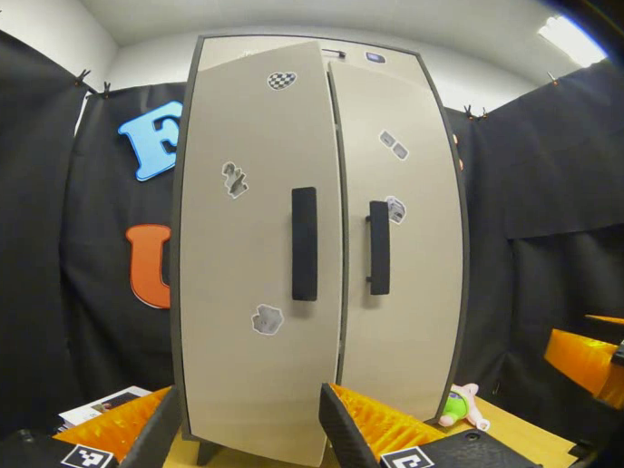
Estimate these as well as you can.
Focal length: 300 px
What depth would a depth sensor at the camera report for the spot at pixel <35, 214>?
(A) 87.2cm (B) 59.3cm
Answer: (B) 59.3cm
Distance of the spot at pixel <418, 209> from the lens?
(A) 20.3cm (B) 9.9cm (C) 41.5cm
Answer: (C) 41.5cm
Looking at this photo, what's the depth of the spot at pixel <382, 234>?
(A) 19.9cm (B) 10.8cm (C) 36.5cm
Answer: (C) 36.5cm
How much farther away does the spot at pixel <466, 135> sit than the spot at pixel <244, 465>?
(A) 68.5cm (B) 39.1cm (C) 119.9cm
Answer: (A) 68.5cm
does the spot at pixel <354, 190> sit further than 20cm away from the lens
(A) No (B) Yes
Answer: (B) Yes
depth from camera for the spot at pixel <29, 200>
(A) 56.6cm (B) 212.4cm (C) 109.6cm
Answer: (A) 56.6cm
